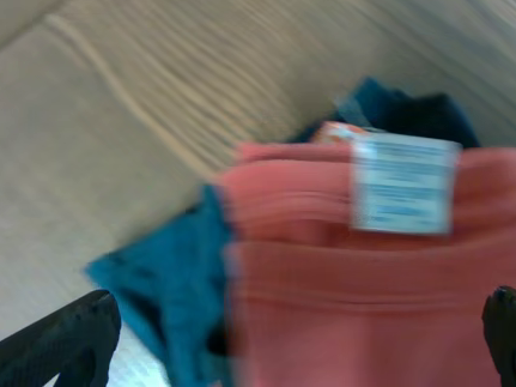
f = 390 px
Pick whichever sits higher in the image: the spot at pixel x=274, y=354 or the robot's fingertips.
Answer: the robot's fingertips
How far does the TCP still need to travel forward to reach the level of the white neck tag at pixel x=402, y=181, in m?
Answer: approximately 0.058 m
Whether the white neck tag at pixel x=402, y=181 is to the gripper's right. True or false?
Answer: true
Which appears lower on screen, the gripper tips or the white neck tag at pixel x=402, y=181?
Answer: the gripper tips
